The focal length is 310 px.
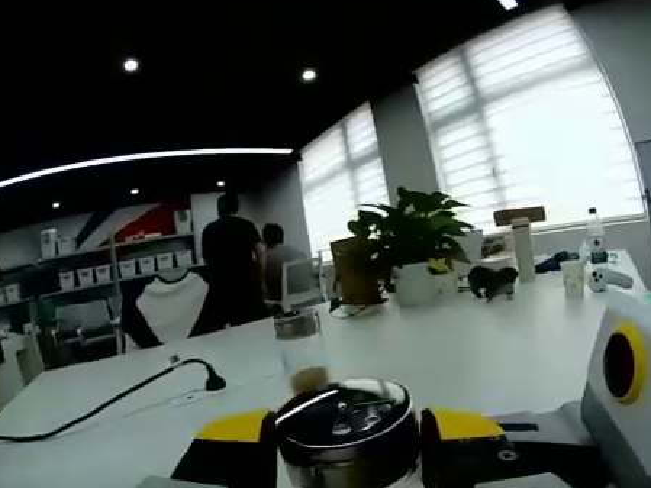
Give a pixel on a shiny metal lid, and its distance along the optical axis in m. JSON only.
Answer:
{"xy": [345, 436], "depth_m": 0.085}

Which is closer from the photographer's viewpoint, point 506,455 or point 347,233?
point 506,455

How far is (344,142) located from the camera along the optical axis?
12.026 feet

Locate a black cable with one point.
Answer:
[97, 409]

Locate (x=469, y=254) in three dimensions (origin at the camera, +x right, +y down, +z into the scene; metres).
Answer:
(0.672, 0.037, 1.324)

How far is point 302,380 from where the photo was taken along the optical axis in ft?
1.079

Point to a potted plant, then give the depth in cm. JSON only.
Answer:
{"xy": [412, 238], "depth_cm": 87.9}

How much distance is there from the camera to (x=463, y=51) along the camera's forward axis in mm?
2159

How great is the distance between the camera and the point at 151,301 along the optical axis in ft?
3.453

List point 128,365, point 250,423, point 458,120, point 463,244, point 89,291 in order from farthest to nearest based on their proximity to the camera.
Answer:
point 89,291, point 458,120, point 463,244, point 128,365, point 250,423

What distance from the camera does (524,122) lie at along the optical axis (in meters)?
1.870

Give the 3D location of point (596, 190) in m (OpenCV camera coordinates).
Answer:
(1.857, -0.448, 1.477)

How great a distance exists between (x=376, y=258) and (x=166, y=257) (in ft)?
14.415

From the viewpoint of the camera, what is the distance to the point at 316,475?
0.083m

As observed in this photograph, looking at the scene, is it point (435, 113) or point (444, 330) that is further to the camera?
point (435, 113)

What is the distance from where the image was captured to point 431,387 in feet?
1.092

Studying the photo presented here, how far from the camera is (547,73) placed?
1601 mm

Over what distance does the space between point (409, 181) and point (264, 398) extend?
275.4 centimetres

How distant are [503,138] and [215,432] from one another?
260.4 cm

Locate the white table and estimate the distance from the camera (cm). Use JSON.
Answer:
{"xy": [487, 346], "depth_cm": 41.6}

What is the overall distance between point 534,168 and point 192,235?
15.610ft
